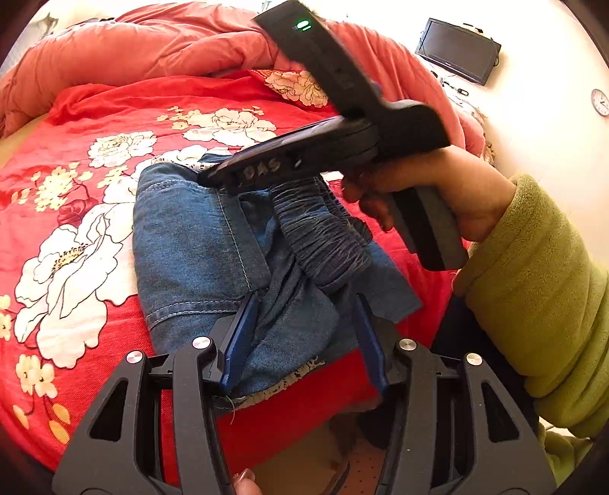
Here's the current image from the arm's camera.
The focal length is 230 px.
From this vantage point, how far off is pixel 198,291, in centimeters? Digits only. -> 10.8
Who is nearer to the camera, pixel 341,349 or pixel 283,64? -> pixel 341,349
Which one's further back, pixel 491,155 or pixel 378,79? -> pixel 491,155
